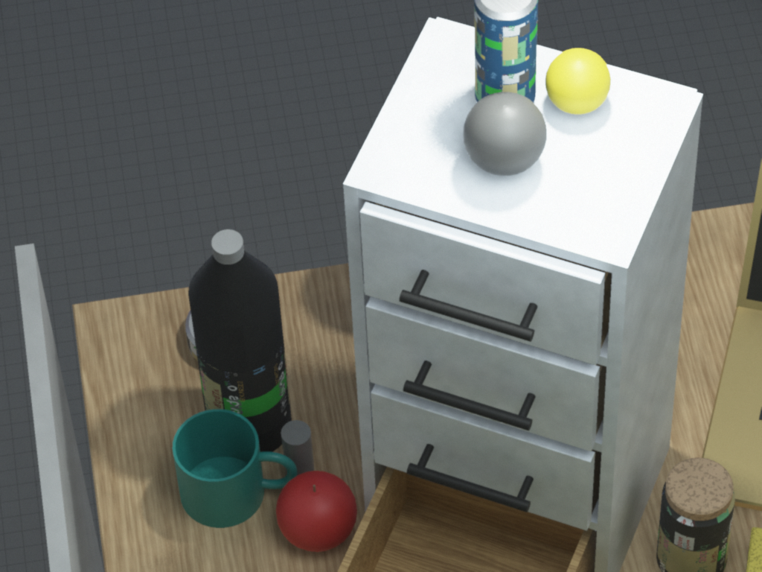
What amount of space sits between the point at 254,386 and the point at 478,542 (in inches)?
10.75

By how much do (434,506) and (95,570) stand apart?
57.8 centimetres

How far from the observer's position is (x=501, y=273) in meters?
2.395

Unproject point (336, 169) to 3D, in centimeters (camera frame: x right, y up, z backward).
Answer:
(-6.6, 17.4, -420.6)

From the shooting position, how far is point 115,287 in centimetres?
408.8

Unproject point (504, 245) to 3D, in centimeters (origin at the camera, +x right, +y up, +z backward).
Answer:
(10.4, 3.4, -237.7)

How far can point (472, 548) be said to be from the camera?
2818 mm

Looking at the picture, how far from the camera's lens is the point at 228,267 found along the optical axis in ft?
8.828

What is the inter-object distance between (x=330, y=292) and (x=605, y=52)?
1.403 m

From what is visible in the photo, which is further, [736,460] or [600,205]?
[736,460]

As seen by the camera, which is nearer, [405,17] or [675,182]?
[675,182]

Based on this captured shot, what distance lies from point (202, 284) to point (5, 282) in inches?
56.32

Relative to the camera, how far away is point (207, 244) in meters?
4.130

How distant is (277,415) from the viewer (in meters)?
2.872

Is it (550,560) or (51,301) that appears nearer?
(550,560)

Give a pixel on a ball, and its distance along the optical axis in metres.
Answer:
(504, 133), 2.348 metres

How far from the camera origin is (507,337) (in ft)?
8.091

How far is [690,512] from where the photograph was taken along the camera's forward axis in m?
2.691

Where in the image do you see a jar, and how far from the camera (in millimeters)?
(696, 518), 2696 millimeters
